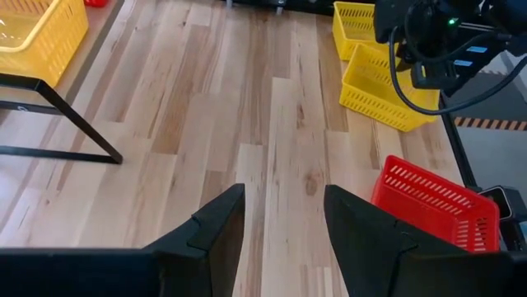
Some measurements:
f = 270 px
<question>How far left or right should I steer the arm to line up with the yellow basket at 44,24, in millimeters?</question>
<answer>Left 186 millimeters.</answer>
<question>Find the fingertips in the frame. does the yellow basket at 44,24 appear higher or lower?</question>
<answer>Higher.</answer>
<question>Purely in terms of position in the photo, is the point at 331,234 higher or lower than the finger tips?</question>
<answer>Lower.</answer>
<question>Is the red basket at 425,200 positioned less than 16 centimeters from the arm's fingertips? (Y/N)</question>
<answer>N.</answer>
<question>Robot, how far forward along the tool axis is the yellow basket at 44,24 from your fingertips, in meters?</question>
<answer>0.134 meters.</answer>
